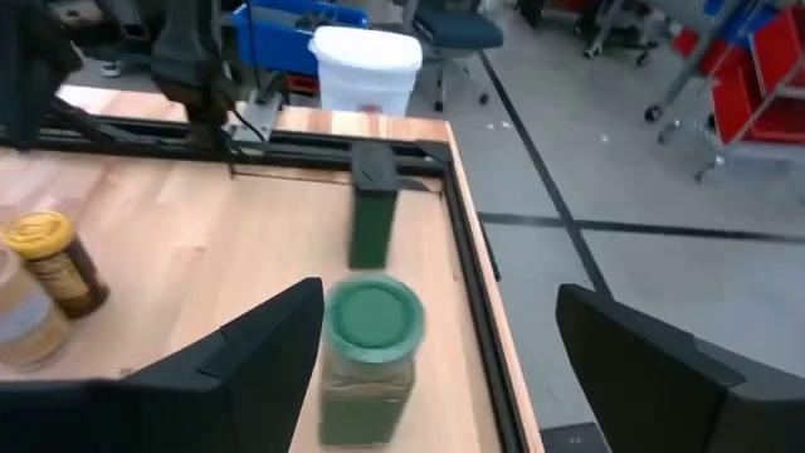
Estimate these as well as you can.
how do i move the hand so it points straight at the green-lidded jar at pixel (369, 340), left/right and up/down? Left: 2.4 centimeters / down: 4.1 centimeters
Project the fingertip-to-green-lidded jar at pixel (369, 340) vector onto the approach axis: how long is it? 4.0 centimeters
